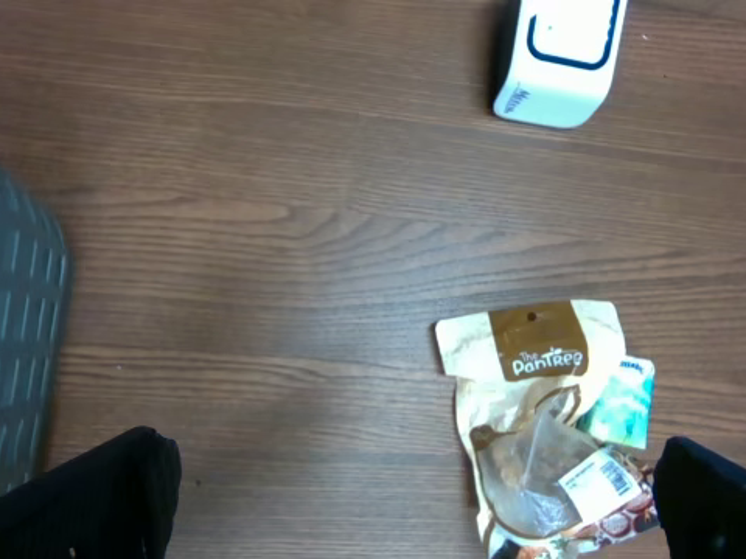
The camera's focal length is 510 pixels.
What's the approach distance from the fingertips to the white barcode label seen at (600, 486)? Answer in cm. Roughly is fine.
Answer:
19 centimetres
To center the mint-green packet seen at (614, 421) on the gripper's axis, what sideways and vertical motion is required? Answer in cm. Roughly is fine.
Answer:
right by 17 centimetres / down by 21 centimetres
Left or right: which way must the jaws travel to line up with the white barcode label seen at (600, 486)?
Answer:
right
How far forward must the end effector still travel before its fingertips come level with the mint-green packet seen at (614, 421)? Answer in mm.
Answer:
250 millimetres
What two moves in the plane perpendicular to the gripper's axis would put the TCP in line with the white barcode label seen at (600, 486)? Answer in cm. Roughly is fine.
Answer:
right by 14 centimetres / down by 22 centimetres
